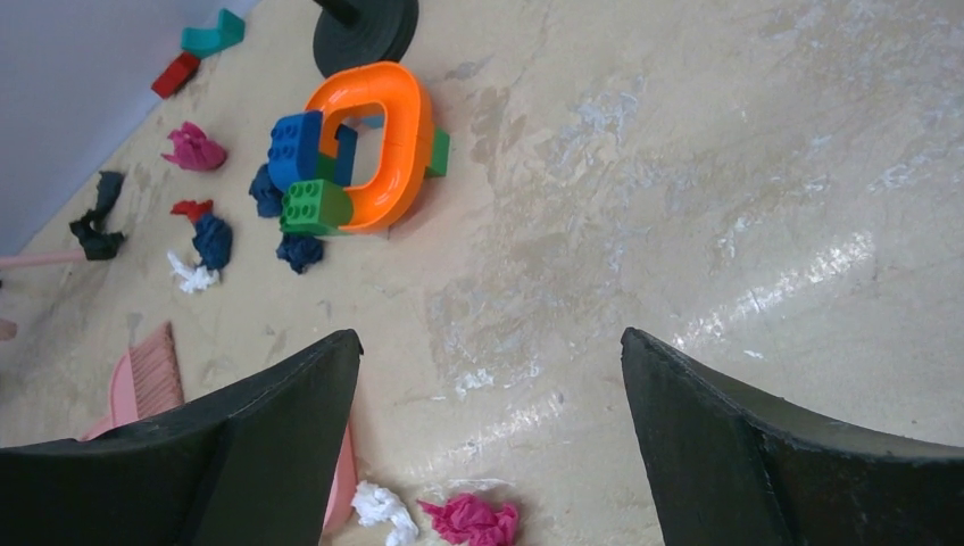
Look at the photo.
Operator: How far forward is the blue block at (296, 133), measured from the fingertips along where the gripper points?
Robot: Approx. 25.0 cm.
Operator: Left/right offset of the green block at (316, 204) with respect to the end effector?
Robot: Around 12.0 cm to the left.
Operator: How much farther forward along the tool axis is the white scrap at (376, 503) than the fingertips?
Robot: Approx. 3.9 cm.
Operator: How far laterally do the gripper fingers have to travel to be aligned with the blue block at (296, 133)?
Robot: Roughly 14.4 cm to the left.
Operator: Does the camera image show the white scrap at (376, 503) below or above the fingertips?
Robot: The white scrap at (376, 503) appears below the fingertips in the camera image.
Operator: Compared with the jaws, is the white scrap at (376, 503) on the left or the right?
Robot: I'm going with left.
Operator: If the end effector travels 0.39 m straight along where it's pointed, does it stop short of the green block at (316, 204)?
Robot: no
